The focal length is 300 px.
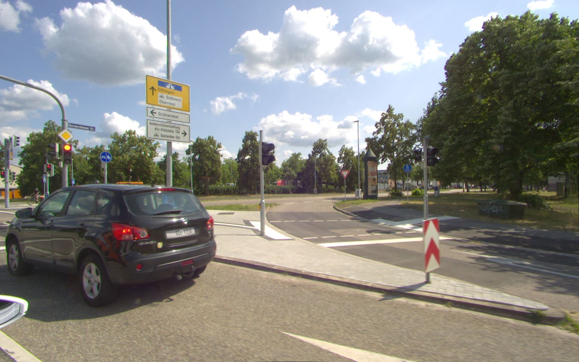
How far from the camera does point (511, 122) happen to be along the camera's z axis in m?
14.6

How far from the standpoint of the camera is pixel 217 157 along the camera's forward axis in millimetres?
48809

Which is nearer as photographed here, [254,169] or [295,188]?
[254,169]

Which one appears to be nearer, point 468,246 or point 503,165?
point 468,246

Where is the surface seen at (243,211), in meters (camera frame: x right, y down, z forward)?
(-2.87, 1.46, 18.22)

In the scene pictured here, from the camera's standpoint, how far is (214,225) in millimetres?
4886

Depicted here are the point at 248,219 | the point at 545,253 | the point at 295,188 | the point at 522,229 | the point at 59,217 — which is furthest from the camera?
the point at 295,188

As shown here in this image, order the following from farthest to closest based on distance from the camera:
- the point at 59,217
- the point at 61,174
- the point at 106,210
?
the point at 61,174
the point at 59,217
the point at 106,210

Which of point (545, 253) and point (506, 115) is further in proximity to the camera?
point (506, 115)

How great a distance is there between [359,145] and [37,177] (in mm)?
53434

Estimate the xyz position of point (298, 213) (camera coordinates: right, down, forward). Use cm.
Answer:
(51, 158, 1797)

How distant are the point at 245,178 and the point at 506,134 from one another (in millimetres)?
44930

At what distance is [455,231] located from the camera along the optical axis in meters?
11.1

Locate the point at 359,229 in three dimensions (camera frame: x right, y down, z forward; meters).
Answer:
(2.83, 1.66, 12.02)

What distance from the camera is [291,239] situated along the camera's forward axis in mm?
9325

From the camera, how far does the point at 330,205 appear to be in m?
25.9

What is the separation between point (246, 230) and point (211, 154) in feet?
130

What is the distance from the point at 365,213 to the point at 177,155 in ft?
142

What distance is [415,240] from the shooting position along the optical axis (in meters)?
9.43

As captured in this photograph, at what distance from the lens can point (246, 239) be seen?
8.89 meters

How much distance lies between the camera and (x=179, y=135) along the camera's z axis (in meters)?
13.2

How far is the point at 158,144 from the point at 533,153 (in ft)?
145

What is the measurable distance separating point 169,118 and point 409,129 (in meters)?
33.5
